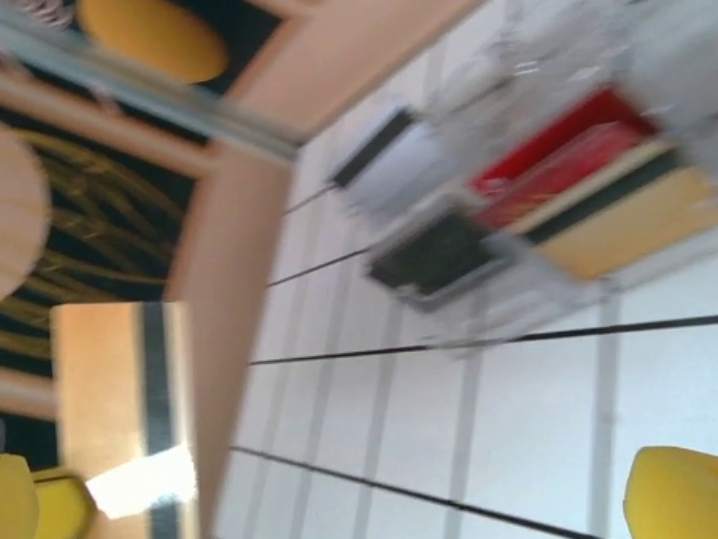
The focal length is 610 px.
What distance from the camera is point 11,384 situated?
66.7 centimetres

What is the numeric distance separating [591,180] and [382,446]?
0.838ft

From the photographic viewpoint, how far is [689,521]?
0.267 ft

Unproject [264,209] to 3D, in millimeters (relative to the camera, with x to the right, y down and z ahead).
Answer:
(-135, -86, 860)

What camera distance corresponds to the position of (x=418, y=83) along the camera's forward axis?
0.584 m

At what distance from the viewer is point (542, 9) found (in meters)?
0.447

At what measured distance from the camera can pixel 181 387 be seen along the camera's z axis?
0.195m

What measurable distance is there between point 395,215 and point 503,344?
0.103 metres

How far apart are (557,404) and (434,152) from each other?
0.152 m

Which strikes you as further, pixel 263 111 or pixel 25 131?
pixel 263 111

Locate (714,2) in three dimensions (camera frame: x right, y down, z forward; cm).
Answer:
(18.2, -13.7, 32.0)

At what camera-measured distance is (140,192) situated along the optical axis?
0.782 metres

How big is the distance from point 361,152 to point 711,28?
0.635ft

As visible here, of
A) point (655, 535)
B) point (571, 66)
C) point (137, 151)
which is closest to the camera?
point (655, 535)

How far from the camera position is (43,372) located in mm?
686

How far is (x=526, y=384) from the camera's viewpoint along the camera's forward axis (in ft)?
1.153

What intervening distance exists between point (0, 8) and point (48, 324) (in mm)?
394

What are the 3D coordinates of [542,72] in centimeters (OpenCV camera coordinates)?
(12.1, -13.0, 40.6)

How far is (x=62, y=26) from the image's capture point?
0.724 meters

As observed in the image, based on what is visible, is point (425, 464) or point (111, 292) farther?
point (111, 292)

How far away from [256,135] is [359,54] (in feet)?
0.782

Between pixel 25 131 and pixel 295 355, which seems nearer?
pixel 295 355

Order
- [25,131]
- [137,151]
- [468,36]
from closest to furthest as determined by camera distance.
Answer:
1. [468,36]
2. [25,131]
3. [137,151]
